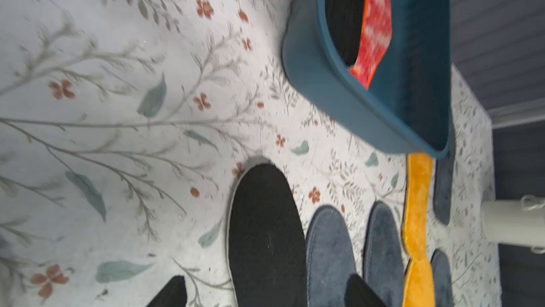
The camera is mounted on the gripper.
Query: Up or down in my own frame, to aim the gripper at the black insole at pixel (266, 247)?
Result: The gripper should go down.
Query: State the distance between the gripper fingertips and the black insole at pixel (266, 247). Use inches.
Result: Looks like 4.2 inches.
